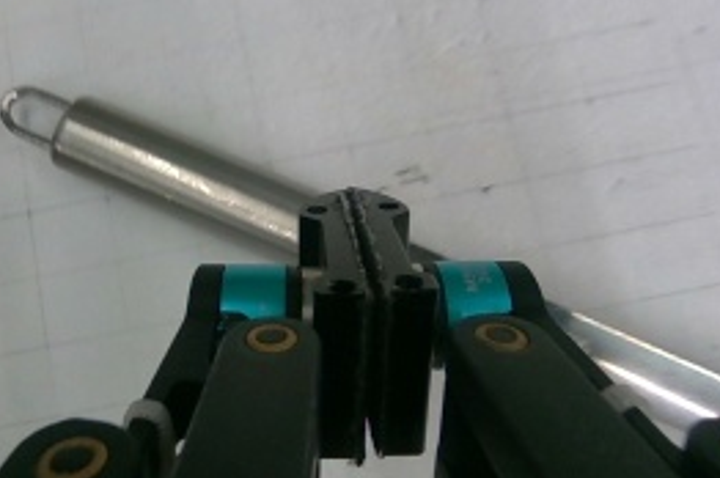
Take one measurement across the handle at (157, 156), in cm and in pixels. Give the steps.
Actual size ≈ 1.6 cm
Edges: (144, 189), (166, 136)
Apparent size = √((166 − 144)² + (189 − 136)²) = 57 px
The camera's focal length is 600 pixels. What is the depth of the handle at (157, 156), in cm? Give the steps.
Distance from the camera = focal length × actual size / apparent size = 600 × 1.6 / 57 = 16.8 cm
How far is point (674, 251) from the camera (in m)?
0.163
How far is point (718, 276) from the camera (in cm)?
16.2
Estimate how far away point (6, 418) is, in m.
0.165
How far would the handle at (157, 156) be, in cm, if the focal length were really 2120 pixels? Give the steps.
Distance from the camera = focal length × actual size / apparent size = 2120 × 1.6 / 57 = 59.5 cm
